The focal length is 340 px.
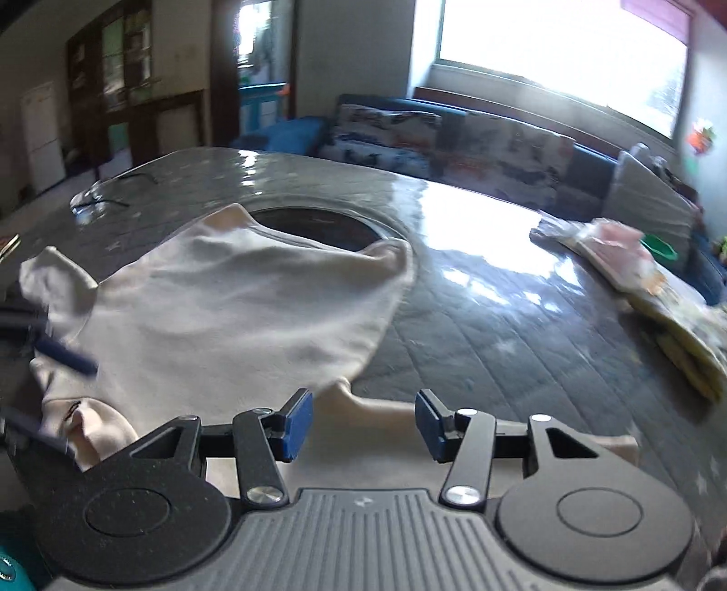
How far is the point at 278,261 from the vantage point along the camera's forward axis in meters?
0.326

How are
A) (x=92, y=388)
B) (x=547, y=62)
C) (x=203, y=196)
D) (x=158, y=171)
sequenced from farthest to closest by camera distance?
1. (x=547, y=62)
2. (x=158, y=171)
3. (x=203, y=196)
4. (x=92, y=388)

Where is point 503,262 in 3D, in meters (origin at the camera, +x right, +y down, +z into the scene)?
(0.169, -0.063, 0.379)

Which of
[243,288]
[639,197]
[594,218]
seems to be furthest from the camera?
[594,218]

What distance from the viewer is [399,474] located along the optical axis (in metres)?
0.177

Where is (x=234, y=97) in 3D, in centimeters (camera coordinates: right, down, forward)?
(-108.8, -184.0, 228.3)

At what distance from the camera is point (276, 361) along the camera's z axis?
233 mm

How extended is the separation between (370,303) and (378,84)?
1.996 metres

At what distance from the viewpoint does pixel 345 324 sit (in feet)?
0.898

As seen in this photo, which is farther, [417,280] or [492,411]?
[417,280]

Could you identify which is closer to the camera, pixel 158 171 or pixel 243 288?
pixel 243 288

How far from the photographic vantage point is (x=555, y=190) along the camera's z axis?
57.95 inches

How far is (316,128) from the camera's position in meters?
1.670

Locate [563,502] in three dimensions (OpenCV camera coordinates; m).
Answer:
(0.037, 0.035, 0.048)

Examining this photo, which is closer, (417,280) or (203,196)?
(417,280)

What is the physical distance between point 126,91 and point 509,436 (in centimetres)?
414.5

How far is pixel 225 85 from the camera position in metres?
2.132

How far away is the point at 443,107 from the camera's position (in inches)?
63.24

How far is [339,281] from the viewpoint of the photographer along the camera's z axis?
1.031 ft

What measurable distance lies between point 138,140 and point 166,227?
2.921m

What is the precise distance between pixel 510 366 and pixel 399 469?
131mm

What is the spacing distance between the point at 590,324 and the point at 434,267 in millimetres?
184

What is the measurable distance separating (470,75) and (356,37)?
0.895 metres
